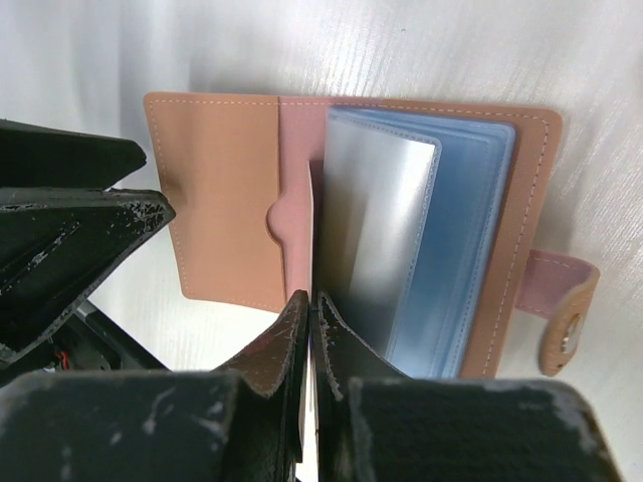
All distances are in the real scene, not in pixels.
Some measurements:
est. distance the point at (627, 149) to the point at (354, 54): 3.7 inches
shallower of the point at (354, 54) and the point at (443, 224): the point at (443, 224)
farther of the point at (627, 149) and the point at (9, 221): the point at (9, 221)
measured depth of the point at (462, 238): 4.9 inches
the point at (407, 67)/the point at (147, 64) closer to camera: the point at (407, 67)
